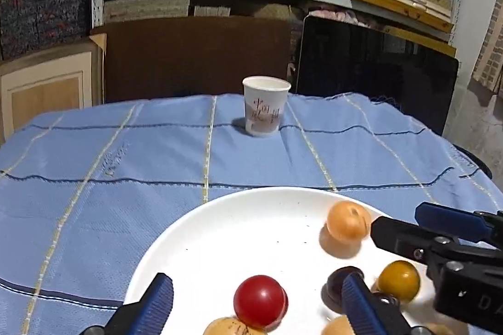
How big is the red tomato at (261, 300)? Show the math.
True size ≈ 3.1 cm
Opposite edges: (245, 324), (275, 280)
Size in pixels = √((275 - 245)² + (324 - 280)²) = 53 px
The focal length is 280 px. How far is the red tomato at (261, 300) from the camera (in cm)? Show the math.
Distance = focal length · true size / size in pixels = 280 · 3.1 / 53 = 16.4 cm
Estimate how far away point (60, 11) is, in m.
0.83
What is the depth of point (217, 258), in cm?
23.0
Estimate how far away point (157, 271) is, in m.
0.19
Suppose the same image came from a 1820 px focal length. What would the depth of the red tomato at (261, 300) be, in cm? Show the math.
Distance = focal length · true size / size in pixels = 1820 · 3.1 / 53 = 106.5 cm
